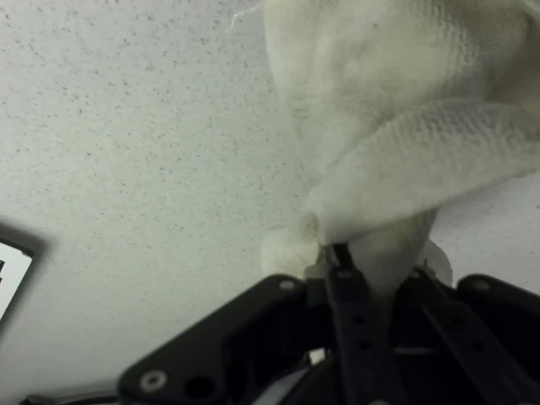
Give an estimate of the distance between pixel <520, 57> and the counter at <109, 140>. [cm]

Looks like 25.0 cm.

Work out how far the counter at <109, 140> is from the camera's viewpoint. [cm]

About 29.3 cm from the camera.

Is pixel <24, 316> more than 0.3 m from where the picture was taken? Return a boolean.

True

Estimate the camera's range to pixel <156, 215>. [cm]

It's 34.9 cm away.

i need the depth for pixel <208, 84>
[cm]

Somewhere near 26.0 cm.

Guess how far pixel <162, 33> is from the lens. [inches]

The camera is 9.4 in from pixel <162, 33>.

